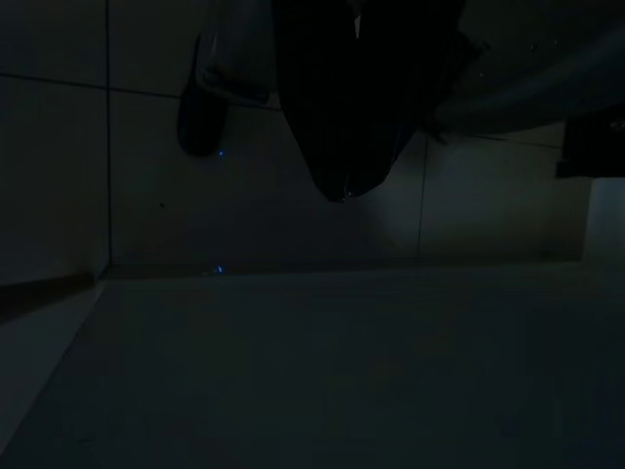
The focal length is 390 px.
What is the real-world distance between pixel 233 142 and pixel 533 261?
694mm

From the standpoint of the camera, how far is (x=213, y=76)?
32.6 centimetres

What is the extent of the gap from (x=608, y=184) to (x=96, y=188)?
97.2cm

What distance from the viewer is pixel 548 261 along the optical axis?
86.9 centimetres

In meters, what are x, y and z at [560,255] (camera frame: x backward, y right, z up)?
(-0.885, 0.562, -0.027)

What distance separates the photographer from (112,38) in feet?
1.816

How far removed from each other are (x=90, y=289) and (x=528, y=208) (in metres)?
0.860

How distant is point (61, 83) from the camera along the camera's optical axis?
54.6 centimetres

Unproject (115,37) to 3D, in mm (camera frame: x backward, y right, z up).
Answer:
(-554, -288, 298)

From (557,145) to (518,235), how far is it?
217 millimetres

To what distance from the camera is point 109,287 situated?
1.577ft

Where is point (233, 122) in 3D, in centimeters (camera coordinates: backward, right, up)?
(-63.2, -13.2, 19.7)

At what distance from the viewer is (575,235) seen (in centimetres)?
88.6

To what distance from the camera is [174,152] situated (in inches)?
24.11

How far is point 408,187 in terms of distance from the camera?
0.761 m

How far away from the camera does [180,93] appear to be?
1.960 ft

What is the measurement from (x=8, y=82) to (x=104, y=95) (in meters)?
0.119
